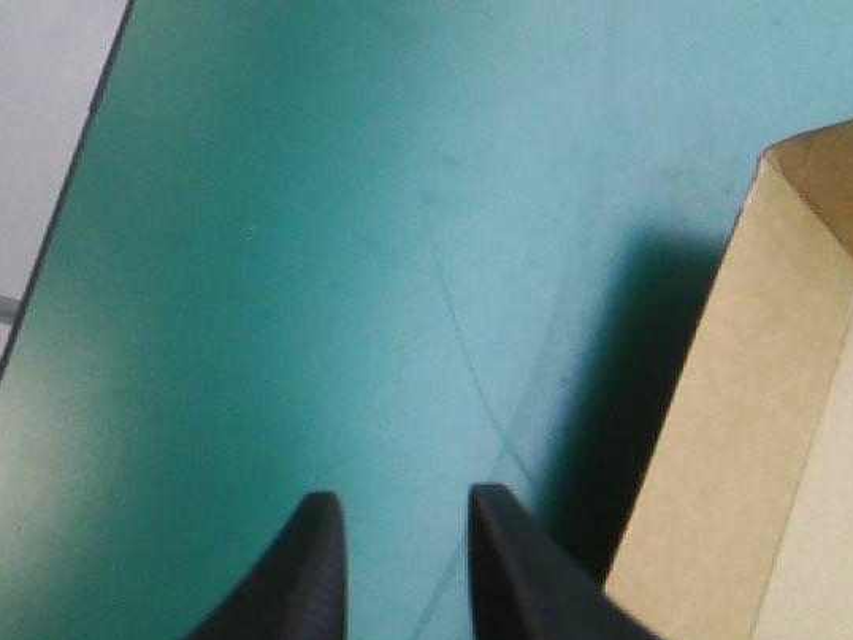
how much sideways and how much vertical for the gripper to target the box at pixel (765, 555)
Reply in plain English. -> 0.151 m right and 0.127 m down, then it's aligned.
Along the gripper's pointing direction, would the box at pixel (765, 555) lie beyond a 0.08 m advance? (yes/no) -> Yes.
